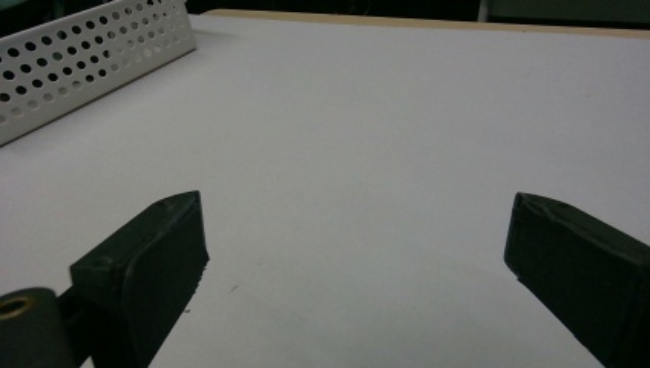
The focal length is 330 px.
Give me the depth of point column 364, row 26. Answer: 43.2 centimeters
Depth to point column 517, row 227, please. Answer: 8.7 centimeters
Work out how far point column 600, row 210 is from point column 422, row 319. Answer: 11.8 centimeters
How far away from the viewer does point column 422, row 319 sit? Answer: 14.8 centimeters
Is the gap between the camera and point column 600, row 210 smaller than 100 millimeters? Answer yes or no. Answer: No
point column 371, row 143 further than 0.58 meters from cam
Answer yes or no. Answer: No
